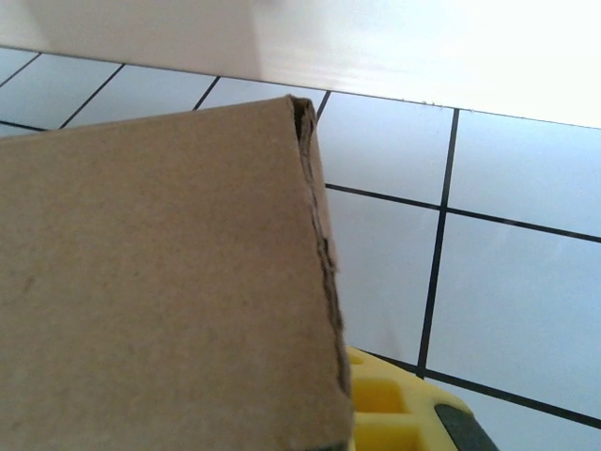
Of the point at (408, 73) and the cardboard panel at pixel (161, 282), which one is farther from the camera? I think the point at (408, 73).
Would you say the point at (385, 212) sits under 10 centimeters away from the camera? No.
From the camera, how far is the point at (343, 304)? The depth is 19.6 centimeters.
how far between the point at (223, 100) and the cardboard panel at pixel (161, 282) I'd say 27.6 centimeters.
